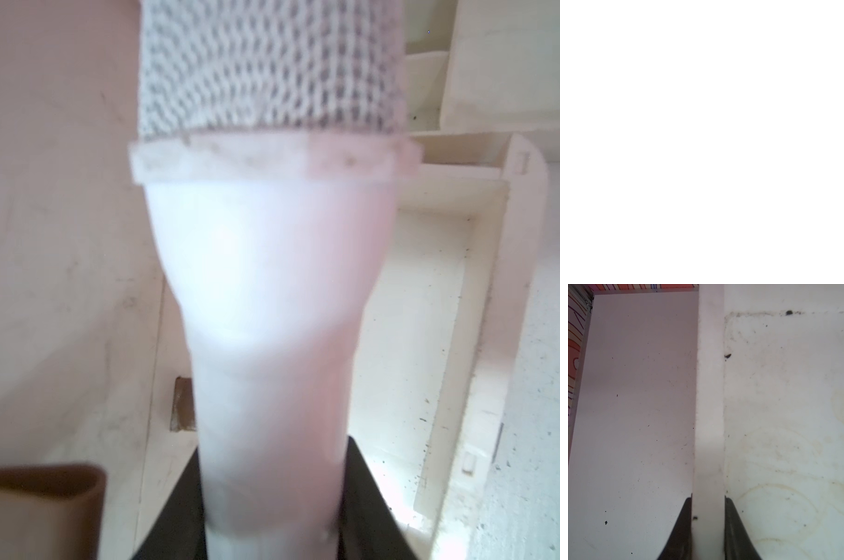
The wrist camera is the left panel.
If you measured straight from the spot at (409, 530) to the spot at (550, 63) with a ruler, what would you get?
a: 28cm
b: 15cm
a
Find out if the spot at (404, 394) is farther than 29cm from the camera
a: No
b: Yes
a
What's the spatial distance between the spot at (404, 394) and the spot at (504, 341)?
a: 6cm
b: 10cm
b
